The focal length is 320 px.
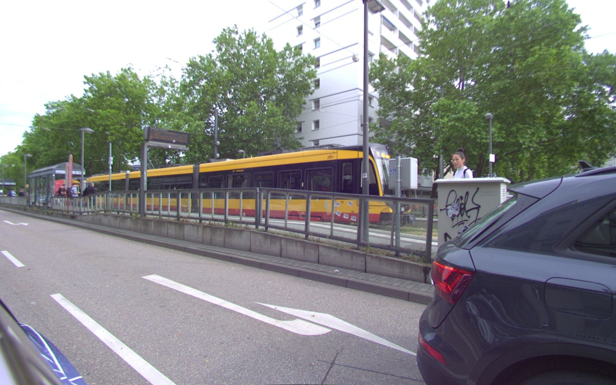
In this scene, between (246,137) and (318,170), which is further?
(246,137)

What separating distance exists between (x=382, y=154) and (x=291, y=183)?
269 inches

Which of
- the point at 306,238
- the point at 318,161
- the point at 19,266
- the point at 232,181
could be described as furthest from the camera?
the point at 232,181

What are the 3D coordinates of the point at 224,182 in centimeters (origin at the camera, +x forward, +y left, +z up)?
(1959, 485, 52)

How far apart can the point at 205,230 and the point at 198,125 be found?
28.5 meters

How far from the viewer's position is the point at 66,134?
161ft

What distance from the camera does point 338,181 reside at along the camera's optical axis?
15701mm

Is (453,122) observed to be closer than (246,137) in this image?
Yes

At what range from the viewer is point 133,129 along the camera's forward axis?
39.4 m

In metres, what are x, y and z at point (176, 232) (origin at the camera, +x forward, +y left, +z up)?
(9.45, 3.74, -1.19)

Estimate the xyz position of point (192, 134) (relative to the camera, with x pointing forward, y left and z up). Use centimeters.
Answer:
(3639, 1256, 630)

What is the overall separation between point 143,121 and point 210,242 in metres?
50.2

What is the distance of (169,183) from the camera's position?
1068 inches

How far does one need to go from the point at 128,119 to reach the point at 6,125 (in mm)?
12148

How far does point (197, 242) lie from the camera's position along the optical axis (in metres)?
8.69

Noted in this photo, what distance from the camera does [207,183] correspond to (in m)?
19.7

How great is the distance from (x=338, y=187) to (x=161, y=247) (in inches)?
299

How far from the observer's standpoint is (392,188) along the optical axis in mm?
5197

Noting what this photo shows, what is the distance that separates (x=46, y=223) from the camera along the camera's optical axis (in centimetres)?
1748

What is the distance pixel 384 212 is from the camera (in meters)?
11.8

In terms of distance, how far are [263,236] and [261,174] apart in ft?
30.4

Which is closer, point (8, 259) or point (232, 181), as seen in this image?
point (8, 259)

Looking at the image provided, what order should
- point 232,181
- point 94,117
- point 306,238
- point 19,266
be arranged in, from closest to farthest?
point 306,238 → point 19,266 → point 232,181 → point 94,117
